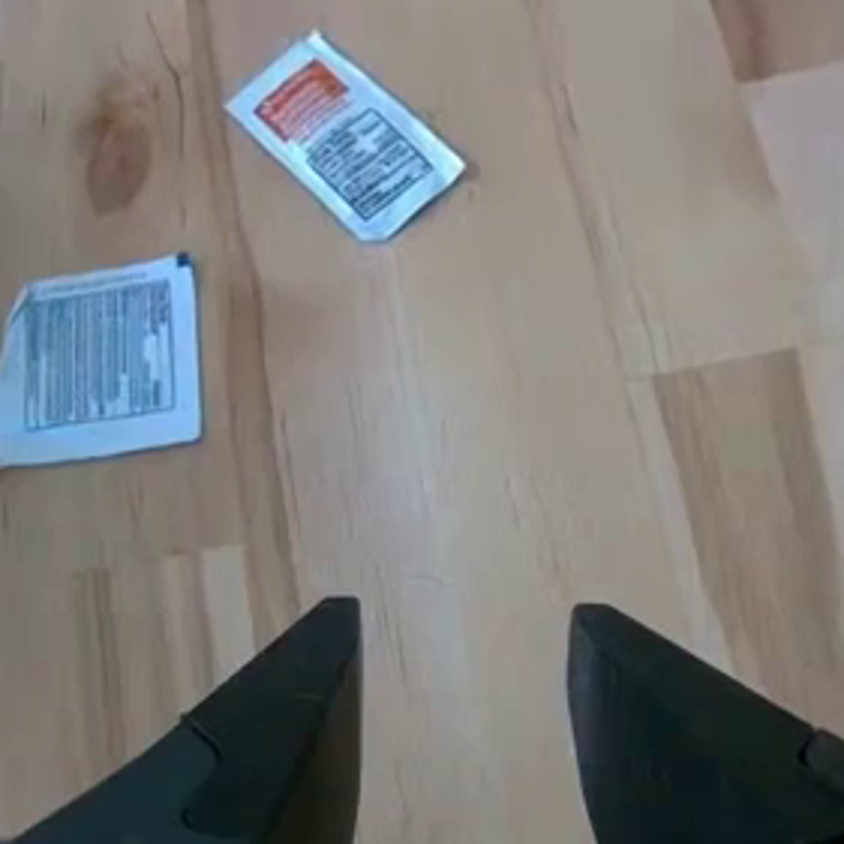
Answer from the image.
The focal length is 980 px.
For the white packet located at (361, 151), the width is 0.032 metres.
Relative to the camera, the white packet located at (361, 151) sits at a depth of 0.242 metres.
